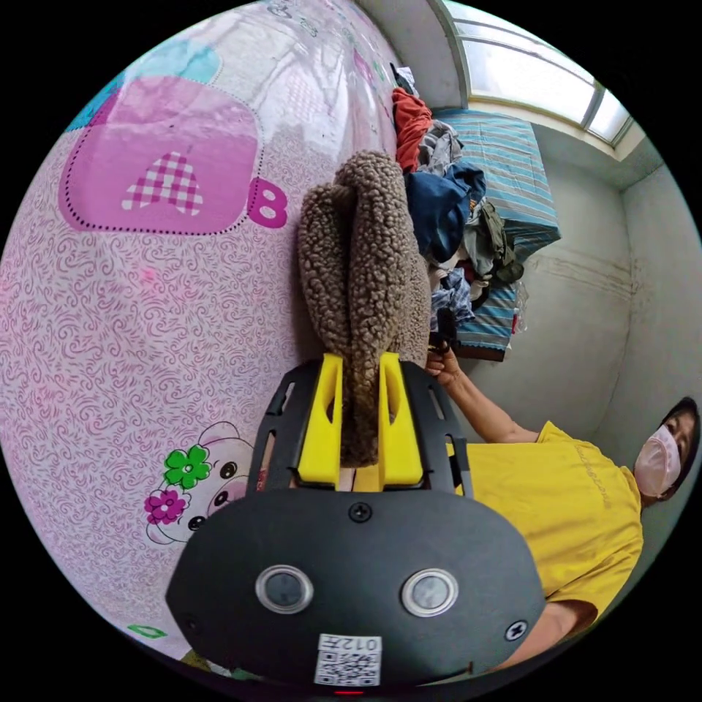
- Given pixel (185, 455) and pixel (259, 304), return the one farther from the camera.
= pixel (259, 304)
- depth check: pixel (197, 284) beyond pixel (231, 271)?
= No.
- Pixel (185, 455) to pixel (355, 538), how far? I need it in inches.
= 5.0
